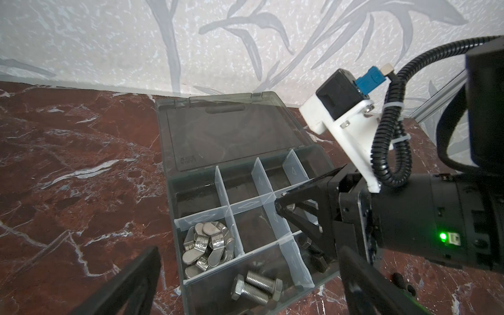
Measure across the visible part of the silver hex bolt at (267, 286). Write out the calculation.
Actual size: about 4.9 cm
Endpoints: (246, 280), (281, 291)
Apparent size = sqrt((281 - 246)^2 + (291 - 280)^2) = 37 px
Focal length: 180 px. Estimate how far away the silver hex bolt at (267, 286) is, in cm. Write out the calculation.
Distance = focal length * actual size / apparent size = 180 * 4.9 / 37 = 23.8 cm
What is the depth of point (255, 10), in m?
0.344
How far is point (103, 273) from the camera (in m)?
0.227
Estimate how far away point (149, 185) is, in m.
0.299
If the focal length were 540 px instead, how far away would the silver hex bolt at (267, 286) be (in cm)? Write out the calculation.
Distance = focal length * actual size / apparent size = 540 * 4.9 / 37 = 71.5 cm
